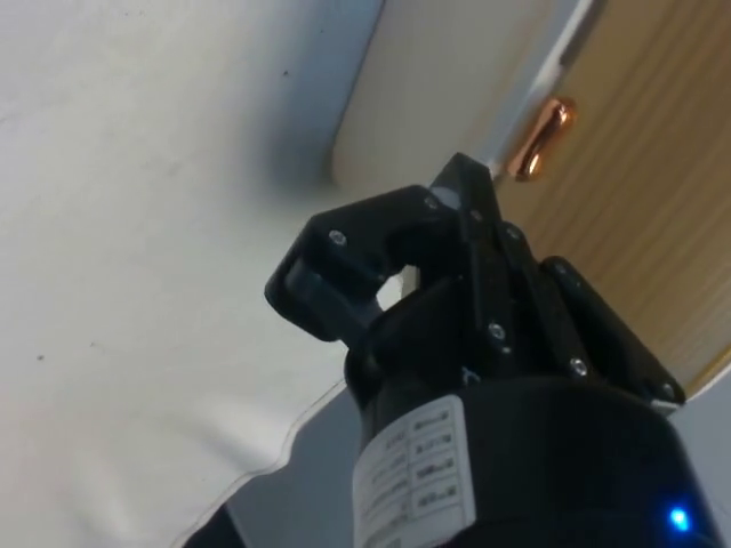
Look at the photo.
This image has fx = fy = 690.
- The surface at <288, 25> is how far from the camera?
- Around 391 mm.
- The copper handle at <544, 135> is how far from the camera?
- Around 323 mm.
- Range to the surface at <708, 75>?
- Around 281 mm.
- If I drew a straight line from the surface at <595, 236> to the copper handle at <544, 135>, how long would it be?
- Around 55 mm.
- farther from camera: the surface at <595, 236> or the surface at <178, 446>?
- The surface at <178, 446>.
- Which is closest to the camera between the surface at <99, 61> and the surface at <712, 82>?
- The surface at <712, 82>.
